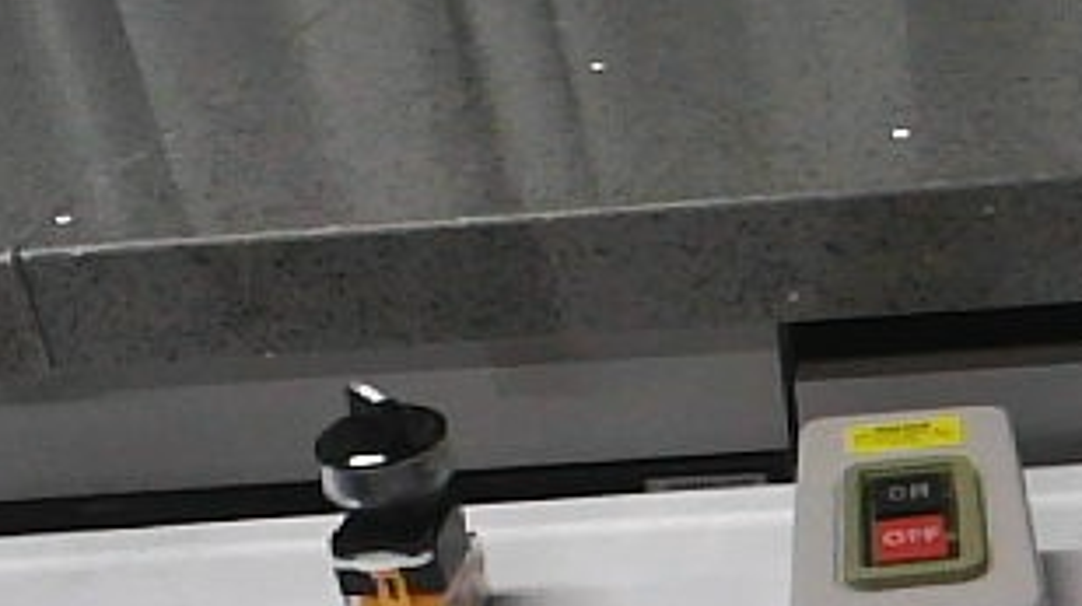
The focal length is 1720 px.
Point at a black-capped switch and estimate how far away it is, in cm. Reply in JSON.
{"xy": [404, 527], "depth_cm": 44.6}
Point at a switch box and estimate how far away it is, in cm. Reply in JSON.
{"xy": [919, 600], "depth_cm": 37.7}
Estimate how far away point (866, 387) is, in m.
0.526
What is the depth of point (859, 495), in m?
0.418
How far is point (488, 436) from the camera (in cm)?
54.3
